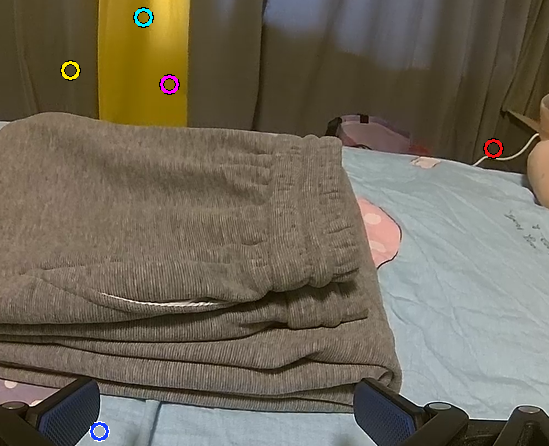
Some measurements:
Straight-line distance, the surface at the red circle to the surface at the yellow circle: 1.269m.
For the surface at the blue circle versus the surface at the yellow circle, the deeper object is the surface at the yellow circle.
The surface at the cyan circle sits 0.922m from the camera.
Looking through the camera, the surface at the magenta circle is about 1.013m away.
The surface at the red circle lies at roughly 1.167m from the camera.
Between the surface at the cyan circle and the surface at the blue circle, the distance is 1.015m.
